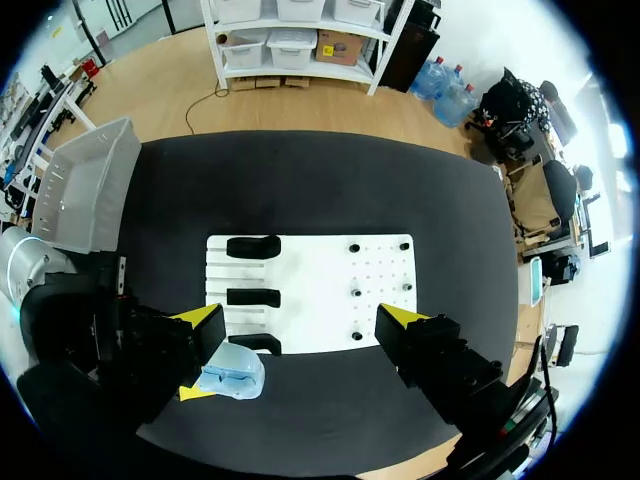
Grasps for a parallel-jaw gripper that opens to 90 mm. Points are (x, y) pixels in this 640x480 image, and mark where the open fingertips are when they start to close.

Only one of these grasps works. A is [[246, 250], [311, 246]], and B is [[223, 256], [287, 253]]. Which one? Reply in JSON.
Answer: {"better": "B", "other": "finger_hits_object"}

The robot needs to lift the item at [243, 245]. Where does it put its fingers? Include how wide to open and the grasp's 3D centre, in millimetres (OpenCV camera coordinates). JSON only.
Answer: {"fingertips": [[254, 268], [255, 231]], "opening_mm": 47, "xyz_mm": [-66, 20, 261]}

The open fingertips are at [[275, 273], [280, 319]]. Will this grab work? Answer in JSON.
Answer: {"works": true}

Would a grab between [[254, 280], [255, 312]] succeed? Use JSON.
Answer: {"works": true}

